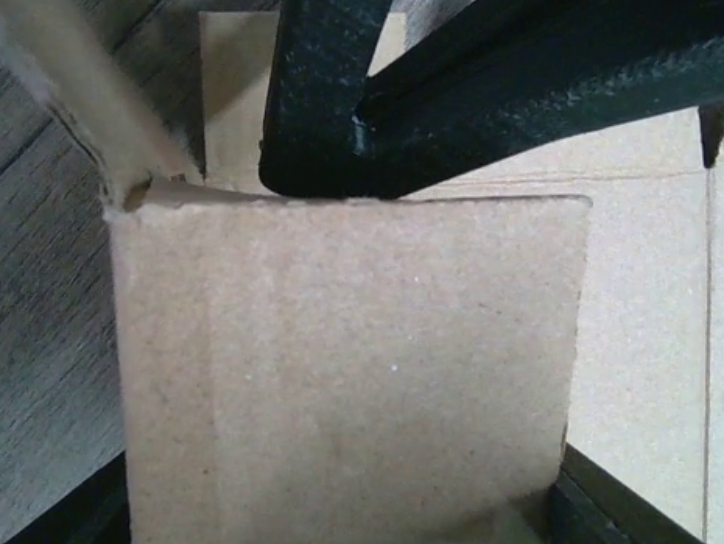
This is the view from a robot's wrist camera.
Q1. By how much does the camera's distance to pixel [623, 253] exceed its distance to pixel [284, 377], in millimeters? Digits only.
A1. 105

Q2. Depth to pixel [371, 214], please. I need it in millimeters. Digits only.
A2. 60

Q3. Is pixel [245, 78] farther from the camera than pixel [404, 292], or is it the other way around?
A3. pixel [245, 78]

